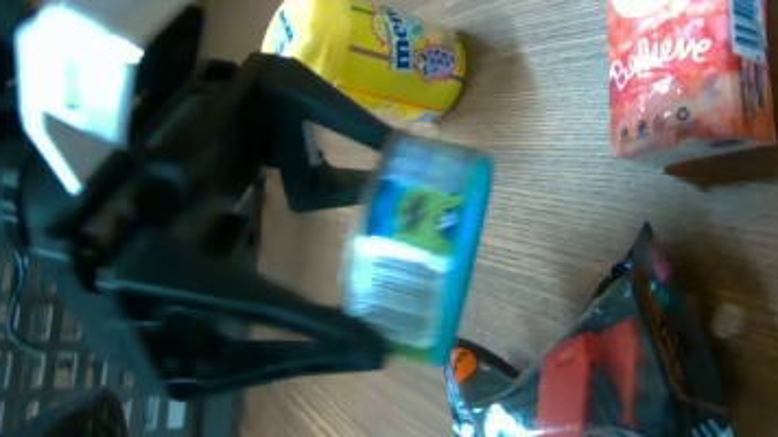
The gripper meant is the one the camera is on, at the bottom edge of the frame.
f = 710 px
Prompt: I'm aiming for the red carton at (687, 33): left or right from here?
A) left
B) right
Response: B) right

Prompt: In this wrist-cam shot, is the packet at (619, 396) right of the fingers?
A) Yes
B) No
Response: A) Yes

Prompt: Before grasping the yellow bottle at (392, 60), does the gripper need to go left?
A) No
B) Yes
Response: B) Yes

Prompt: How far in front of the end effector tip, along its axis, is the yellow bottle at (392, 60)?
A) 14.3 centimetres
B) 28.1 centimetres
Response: B) 28.1 centimetres

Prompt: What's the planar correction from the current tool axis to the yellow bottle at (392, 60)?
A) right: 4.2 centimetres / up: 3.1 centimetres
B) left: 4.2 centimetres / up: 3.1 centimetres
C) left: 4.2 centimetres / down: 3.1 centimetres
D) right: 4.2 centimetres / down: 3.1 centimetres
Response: C) left: 4.2 centimetres / down: 3.1 centimetres

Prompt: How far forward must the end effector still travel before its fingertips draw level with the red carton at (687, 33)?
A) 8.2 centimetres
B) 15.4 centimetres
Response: B) 15.4 centimetres

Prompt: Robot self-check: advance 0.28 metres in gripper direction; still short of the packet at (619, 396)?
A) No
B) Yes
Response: A) No

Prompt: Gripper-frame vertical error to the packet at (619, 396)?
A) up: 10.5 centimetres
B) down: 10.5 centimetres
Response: B) down: 10.5 centimetres

